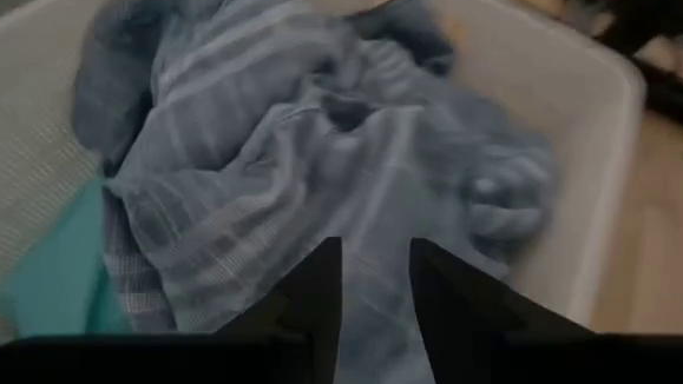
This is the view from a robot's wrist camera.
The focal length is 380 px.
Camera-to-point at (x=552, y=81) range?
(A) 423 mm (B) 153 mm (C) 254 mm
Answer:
C
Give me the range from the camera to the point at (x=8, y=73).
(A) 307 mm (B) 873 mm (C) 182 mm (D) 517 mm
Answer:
C
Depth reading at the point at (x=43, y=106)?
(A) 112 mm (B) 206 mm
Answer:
B
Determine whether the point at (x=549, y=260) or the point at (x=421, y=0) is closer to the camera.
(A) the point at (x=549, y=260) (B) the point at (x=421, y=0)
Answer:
A
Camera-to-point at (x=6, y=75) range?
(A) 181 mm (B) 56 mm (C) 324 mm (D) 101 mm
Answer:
A
